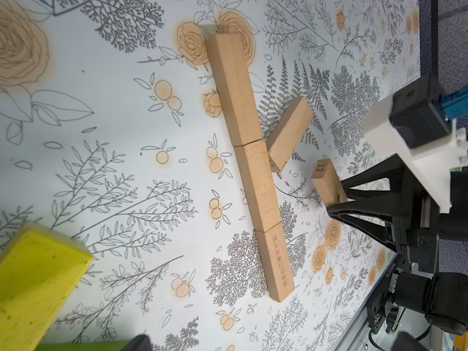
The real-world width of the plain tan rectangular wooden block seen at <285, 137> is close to 3 cm.
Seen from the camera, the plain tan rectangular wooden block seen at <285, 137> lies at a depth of 23 cm.
